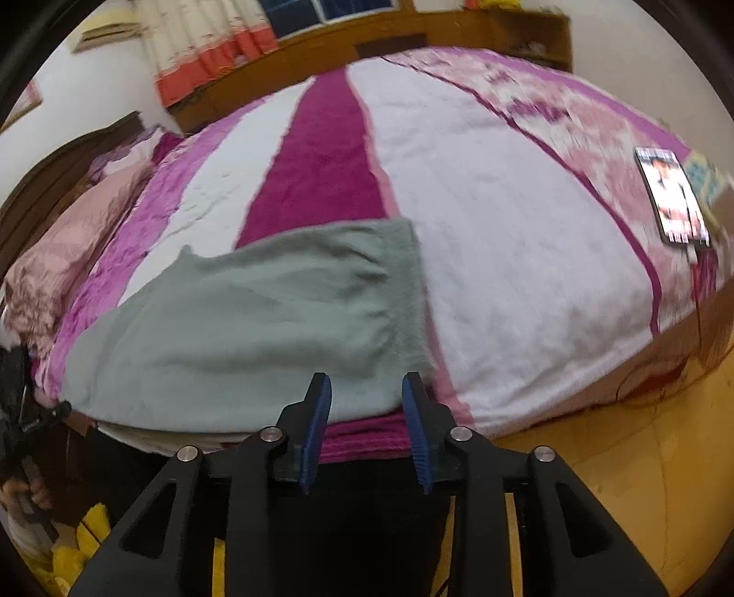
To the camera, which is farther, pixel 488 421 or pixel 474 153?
pixel 474 153

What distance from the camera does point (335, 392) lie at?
0.17 m

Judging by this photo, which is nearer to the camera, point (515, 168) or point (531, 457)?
point (531, 457)

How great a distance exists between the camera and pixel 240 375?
197 millimetres

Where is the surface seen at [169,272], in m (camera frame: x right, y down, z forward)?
(-0.256, -0.045, 0.297)

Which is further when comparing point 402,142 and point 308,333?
point 402,142

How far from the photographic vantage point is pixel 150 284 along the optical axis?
0.31 metres

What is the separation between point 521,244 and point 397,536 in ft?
0.73

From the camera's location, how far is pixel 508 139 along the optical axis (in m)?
0.27

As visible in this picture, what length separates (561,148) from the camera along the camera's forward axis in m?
0.24

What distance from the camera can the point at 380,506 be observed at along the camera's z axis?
138mm

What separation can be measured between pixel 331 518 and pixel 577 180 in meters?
0.36

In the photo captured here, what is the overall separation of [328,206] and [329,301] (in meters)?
0.13

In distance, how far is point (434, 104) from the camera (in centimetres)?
38.2

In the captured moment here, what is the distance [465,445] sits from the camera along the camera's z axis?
0.228 ft

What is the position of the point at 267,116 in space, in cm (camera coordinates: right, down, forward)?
(-32.6, -62.3, 72.5)

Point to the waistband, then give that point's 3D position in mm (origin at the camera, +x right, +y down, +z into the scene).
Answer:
(408,285), at (26, -14, 177)

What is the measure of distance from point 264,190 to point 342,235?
0.23m
